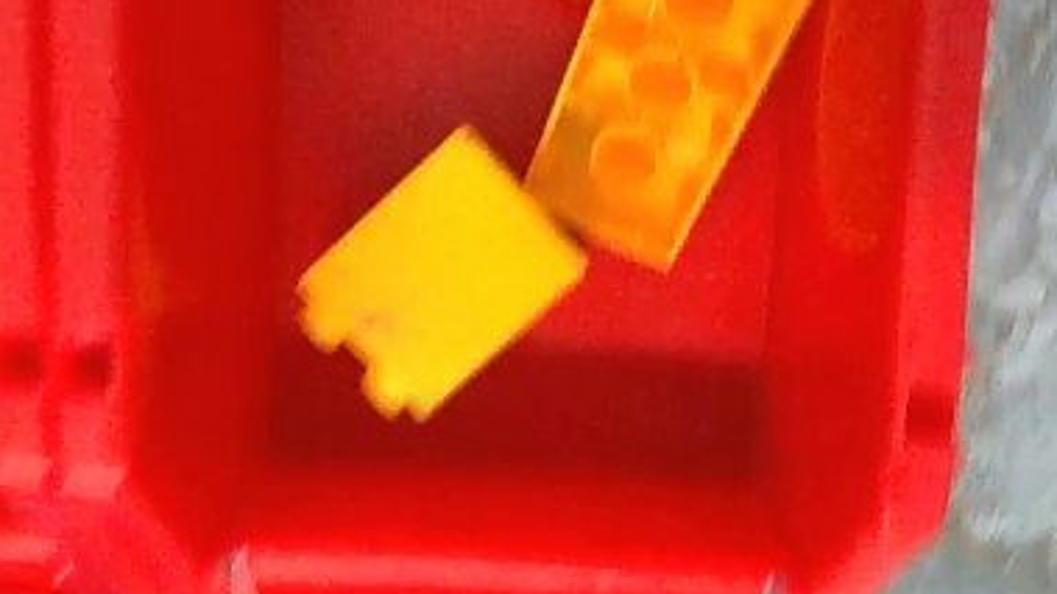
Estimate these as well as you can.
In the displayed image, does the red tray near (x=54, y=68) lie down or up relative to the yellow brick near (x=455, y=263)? up
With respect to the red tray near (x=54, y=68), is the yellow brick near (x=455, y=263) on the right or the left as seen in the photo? right
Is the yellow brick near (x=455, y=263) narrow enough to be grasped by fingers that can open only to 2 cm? no
